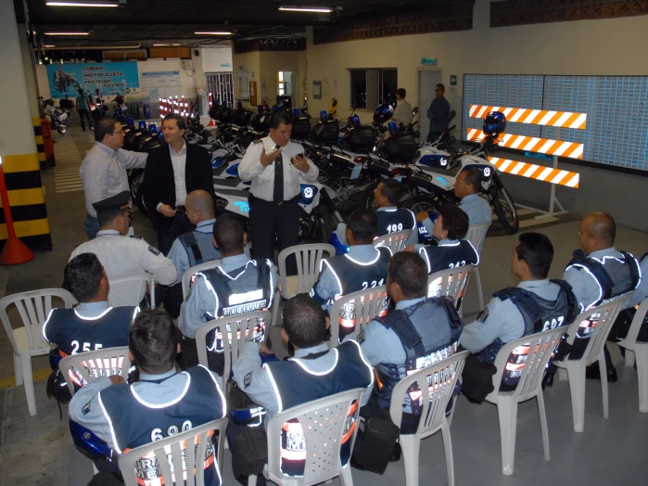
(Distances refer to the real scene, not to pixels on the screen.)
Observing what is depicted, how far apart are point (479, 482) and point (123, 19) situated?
11.4 meters

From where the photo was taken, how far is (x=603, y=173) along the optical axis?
6.90 metres

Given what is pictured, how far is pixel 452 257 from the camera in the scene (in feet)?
11.0

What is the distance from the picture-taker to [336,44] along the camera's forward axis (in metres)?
13.6

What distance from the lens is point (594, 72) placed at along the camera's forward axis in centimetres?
684

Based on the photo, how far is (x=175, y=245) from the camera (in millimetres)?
3366

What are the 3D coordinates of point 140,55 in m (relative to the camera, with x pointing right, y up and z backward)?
(-7.46, 7.64, -23.07)

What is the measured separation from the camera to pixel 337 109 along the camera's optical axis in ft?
44.6

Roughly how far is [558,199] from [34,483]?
6.92 m

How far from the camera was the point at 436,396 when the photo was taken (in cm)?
229

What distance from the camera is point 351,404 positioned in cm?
199

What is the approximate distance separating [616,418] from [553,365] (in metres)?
0.58

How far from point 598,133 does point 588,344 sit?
494cm

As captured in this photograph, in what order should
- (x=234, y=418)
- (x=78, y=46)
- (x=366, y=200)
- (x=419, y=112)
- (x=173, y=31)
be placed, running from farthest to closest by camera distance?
(x=78, y=46) → (x=173, y=31) → (x=419, y=112) → (x=366, y=200) → (x=234, y=418)

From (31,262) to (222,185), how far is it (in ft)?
7.01

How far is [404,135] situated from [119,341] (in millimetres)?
4766

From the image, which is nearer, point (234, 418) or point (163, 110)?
point (234, 418)

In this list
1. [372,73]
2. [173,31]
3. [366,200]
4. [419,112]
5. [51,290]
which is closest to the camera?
[51,290]

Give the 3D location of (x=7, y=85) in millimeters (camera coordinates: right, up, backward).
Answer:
(-3216, 1600, -5807)

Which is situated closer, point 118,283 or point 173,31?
point 118,283

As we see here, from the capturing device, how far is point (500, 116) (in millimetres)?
7045

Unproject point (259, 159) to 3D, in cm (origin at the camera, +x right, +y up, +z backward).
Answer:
(-47, 61, -412)

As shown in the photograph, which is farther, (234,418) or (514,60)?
(514,60)
